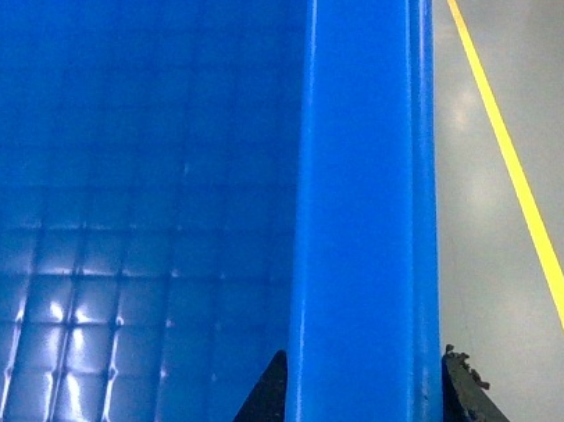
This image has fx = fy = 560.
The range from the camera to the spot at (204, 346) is 0.226 meters.
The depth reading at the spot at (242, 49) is 0.272 meters.
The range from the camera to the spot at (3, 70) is 0.284 meters.
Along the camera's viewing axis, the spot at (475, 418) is 0.075 meters out.
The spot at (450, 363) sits 0.084 meters from the camera.
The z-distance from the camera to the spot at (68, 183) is 0.260 meters.
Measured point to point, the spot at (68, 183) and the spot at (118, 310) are 0.066 meters apart.
